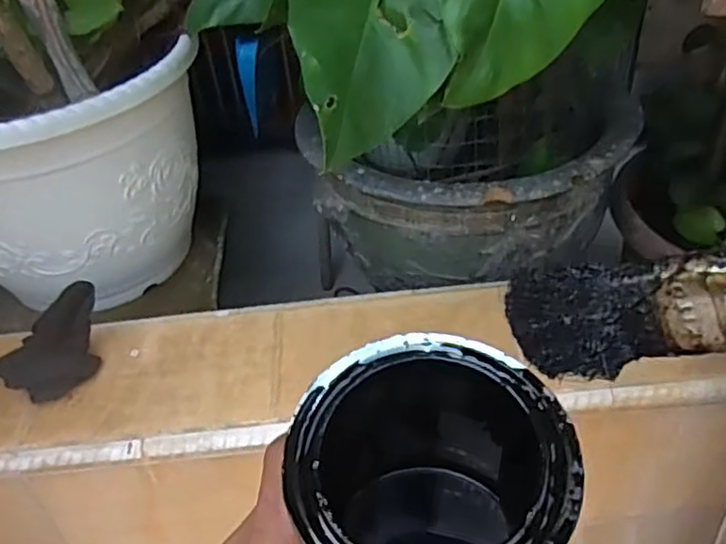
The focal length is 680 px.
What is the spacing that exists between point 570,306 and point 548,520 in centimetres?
8.0

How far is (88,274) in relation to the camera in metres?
0.794

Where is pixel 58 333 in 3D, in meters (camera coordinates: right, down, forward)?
(-0.307, 0.062, 0.686)

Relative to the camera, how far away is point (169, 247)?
0.886 meters

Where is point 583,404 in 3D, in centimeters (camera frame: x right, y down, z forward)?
(20.9, 12.5, 63.6)

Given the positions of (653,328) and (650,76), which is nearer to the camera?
(653,328)

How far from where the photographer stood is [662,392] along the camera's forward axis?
24.98 inches

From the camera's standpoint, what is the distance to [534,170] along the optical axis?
0.768m

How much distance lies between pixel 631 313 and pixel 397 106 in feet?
1.173

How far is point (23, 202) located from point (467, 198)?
480 mm

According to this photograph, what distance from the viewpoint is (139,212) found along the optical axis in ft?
2.592

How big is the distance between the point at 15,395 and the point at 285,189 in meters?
0.702

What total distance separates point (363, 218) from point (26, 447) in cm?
44.5

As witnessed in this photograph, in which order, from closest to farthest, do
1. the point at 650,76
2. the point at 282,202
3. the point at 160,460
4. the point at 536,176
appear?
1. the point at 160,460
2. the point at 536,176
3. the point at 282,202
4. the point at 650,76

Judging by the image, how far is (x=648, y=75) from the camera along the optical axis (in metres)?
1.452

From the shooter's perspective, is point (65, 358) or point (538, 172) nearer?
point (65, 358)

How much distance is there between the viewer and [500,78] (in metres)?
0.502

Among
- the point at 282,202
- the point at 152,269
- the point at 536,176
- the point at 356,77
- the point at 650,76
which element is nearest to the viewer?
the point at 356,77

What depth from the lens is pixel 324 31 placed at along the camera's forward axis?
1.610 feet

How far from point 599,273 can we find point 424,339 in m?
0.100

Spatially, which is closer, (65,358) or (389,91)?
(389,91)

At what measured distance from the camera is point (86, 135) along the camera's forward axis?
2.268 feet

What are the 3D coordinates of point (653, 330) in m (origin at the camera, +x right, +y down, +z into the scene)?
(0.073, 0.015, 0.169)
